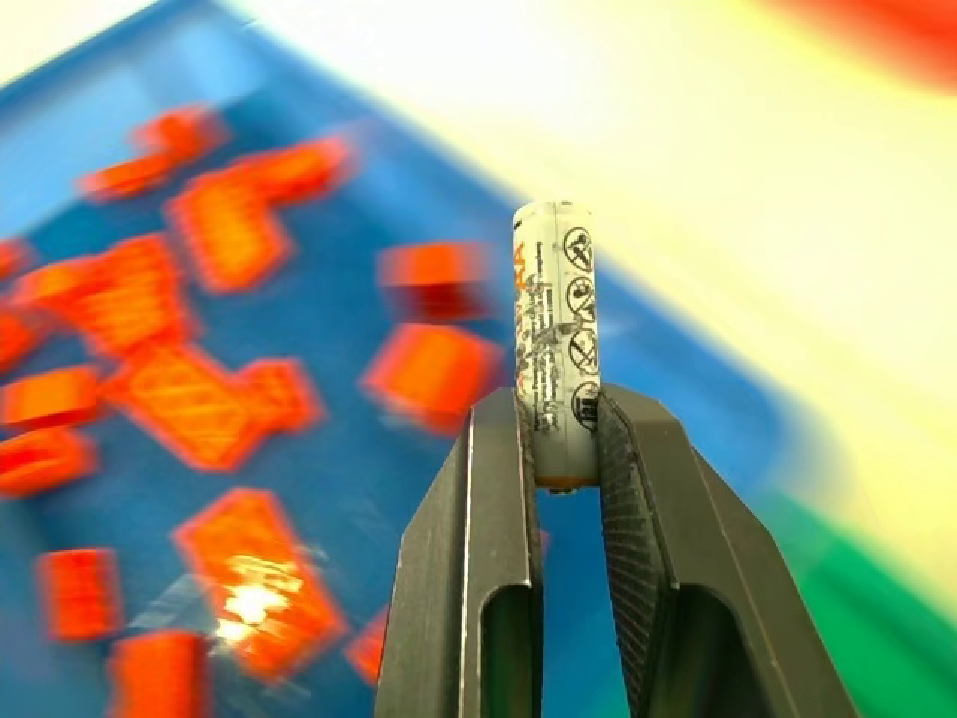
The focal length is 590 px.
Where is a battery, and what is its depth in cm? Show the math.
Position in the image: (557, 322)
Opposite edges: (553, 202), (560, 489)
Size in pixels = sqrt((560 - 553)**2 + (489 - 202)**2) = 287 px
True size ~ 5.0 cm
Distance = focal length * true size / size in pixels = 590 * 5.0 / 287 = 10.3 cm
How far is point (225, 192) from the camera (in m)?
0.265
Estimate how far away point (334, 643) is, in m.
0.178
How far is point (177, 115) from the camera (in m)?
0.287
